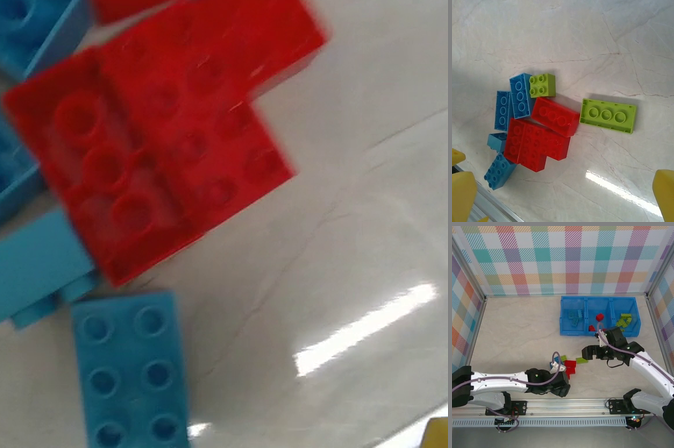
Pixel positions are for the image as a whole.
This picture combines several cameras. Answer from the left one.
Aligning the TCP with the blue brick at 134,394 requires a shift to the left.
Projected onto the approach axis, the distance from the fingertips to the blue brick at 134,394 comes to 40 mm.
